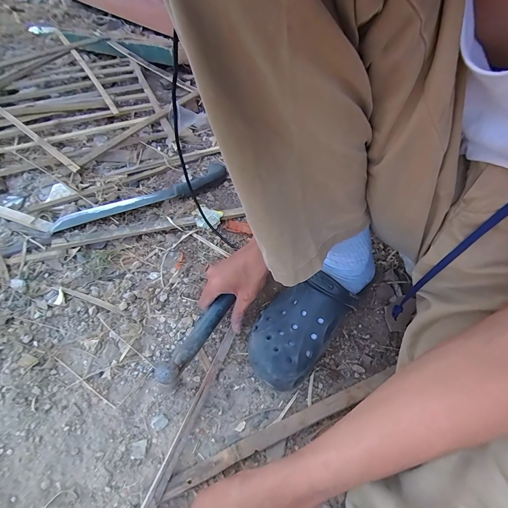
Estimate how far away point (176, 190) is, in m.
0.612
